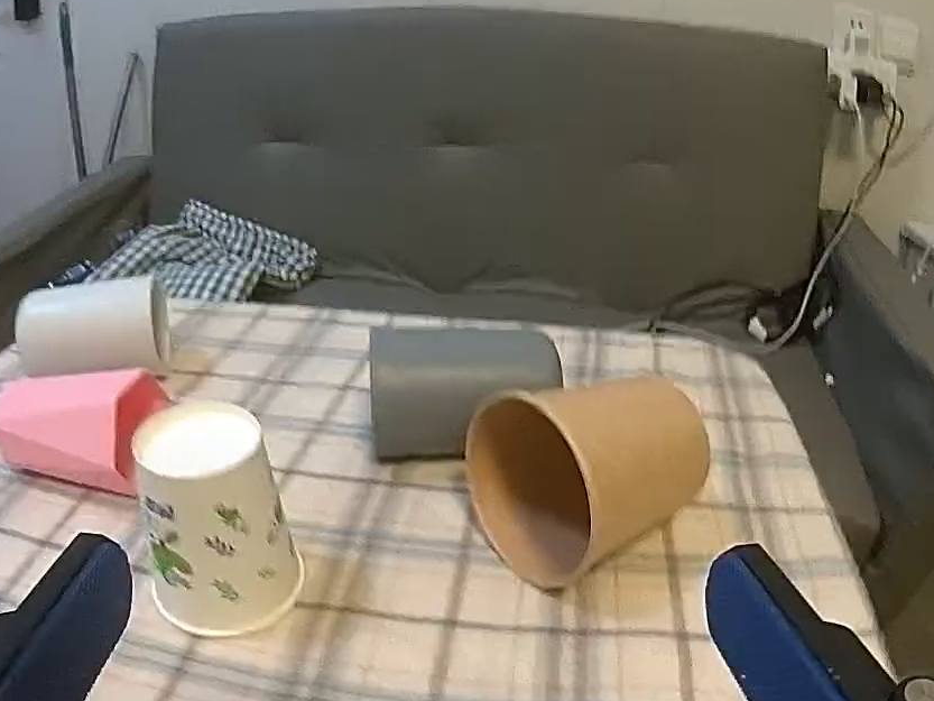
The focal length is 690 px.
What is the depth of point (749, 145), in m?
0.918
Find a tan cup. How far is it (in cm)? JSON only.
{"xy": [593, 488], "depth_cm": 25.4}
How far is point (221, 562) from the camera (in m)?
0.250
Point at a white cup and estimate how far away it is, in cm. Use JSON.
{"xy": [213, 518], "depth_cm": 24.4}
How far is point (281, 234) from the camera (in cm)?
113.4
